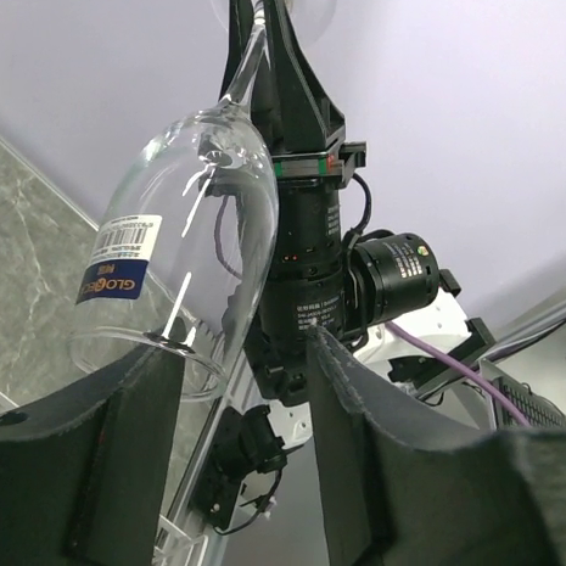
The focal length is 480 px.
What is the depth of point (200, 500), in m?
0.670
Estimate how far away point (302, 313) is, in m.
0.295
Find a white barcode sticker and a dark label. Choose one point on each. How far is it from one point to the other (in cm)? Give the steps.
White barcode sticker: pixel (125, 237), depth ≈ 14.1 cm
Dark label: pixel (115, 279), depth ≈ 13.6 cm
Gap in the image plane ≈ 1.2 cm
Depth gap = 14.1 - 13.6 = 0.5 cm
Distance = √(gap in the image plane² + depth gap²) = √(1.2² + 0.5²) = 1.3 cm
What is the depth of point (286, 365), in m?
0.331
